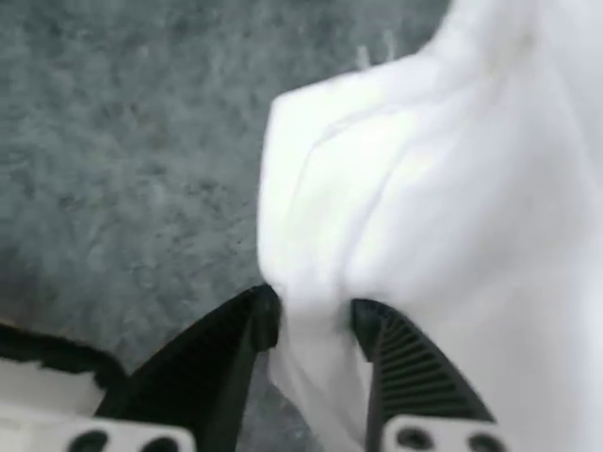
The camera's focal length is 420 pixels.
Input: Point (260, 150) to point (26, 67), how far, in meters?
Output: Roughly 0.05 meters
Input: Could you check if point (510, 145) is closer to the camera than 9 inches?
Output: Yes
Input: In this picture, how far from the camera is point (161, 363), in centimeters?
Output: Roughly 9 centimeters
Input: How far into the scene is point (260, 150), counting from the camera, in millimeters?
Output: Roughly 98 millimeters
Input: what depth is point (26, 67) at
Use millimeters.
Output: Roughly 91 millimeters
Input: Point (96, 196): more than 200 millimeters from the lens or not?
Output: No
